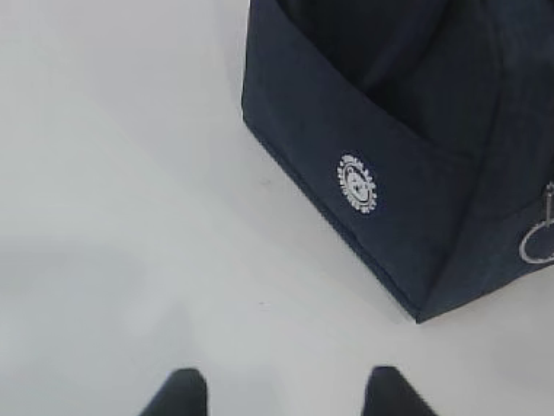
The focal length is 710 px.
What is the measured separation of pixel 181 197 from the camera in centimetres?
46.4

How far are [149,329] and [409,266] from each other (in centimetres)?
14.7

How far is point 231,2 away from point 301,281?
0.300 metres

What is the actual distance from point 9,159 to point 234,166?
153 mm

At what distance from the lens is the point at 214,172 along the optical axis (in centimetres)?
47.9

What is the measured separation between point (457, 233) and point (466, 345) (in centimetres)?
8.2

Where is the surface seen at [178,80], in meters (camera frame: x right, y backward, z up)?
(-0.075, -0.545, 0.096)

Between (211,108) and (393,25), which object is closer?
(393,25)

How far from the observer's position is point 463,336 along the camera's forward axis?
0.396 m

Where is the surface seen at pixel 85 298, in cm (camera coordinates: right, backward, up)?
(-11.0, -40.9, -5.2)

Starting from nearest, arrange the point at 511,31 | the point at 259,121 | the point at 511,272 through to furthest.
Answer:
1. the point at 511,31
2. the point at 511,272
3. the point at 259,121

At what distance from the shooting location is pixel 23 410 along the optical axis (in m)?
0.363

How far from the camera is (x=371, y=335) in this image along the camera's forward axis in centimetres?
39.5

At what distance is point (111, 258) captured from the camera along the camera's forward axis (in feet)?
1.409

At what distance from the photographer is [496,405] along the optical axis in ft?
1.209

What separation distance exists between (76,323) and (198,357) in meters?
0.073

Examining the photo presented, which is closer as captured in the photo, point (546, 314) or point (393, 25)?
point (393, 25)

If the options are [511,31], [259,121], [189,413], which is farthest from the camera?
[259,121]

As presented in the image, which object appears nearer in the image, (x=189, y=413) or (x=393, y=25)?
(x=189, y=413)

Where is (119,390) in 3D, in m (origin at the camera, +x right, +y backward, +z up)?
(-0.082, -0.371, -0.095)

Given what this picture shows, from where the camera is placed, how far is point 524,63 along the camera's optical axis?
0.286 meters

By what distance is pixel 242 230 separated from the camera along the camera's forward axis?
17.54 inches

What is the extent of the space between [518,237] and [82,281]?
24.4cm
